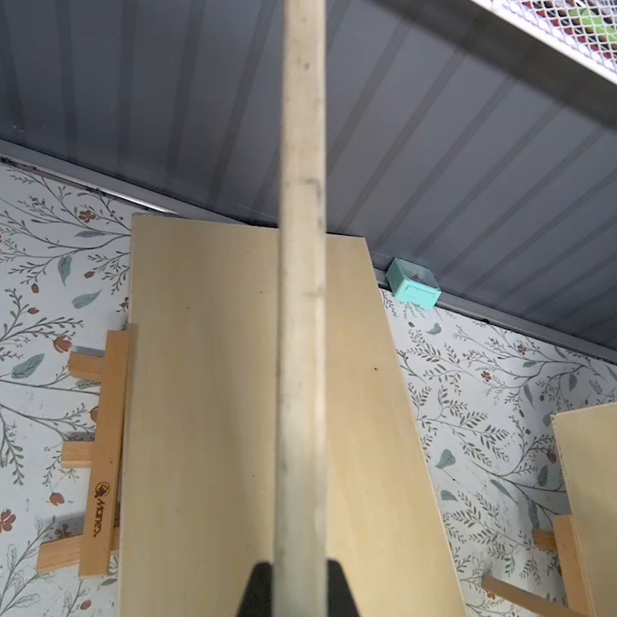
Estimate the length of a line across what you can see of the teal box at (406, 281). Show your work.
True size ≈ 7.4 cm
Edge pixels: (386, 274), (440, 293)
Apparent size = √((440 − 386)² + (293 − 274)²) = 57 px
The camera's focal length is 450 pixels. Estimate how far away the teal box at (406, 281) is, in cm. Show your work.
Distance from the camera = focal length × true size / apparent size = 450 × 7.4 / 57 = 58.4 cm
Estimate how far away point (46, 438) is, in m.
0.394
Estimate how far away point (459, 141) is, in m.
0.465
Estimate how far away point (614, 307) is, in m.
0.668
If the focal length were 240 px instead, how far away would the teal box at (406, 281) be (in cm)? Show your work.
Distance from the camera = focal length × true size / apparent size = 240 × 7.4 / 57 = 31.2 cm
